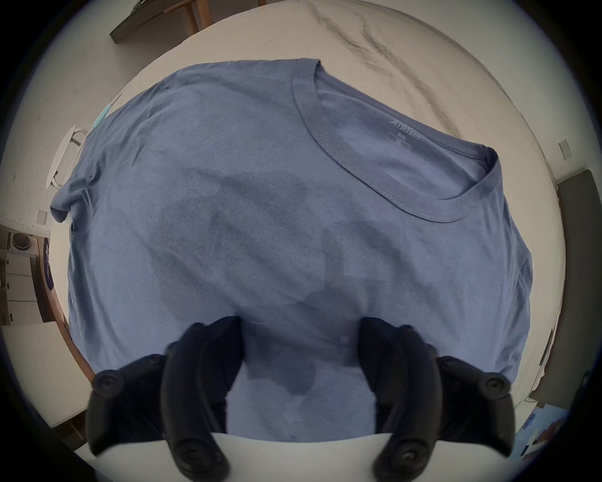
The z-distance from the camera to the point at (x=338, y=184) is one hundred eight millimetres.
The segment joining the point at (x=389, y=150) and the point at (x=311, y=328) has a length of one hundred thirty-five millimetres.
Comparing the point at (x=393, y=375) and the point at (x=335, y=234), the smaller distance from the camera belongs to the point at (x=393, y=375).
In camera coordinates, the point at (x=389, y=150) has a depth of one hundred twelve millimetres.
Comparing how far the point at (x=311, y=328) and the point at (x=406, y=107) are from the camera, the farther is the point at (x=406, y=107).
